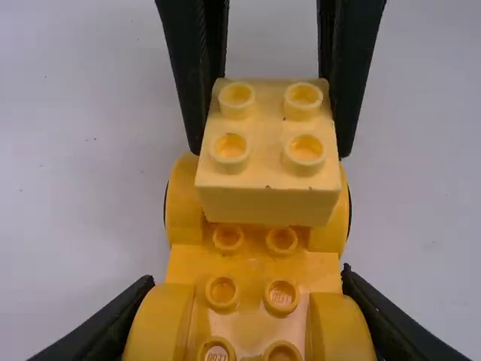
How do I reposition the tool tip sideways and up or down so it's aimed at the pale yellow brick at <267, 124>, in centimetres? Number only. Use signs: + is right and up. (+0.5, +5.3)
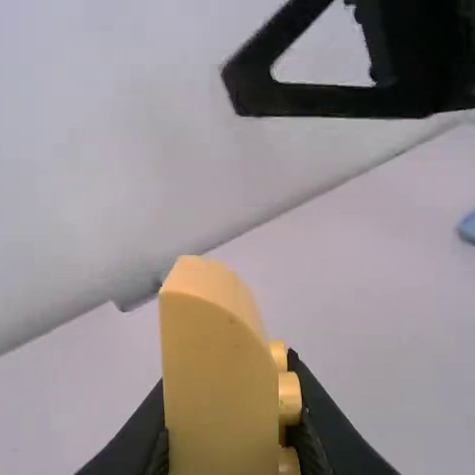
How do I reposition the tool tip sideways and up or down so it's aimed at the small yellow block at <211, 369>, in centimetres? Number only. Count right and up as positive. (-0.4, +2.6)
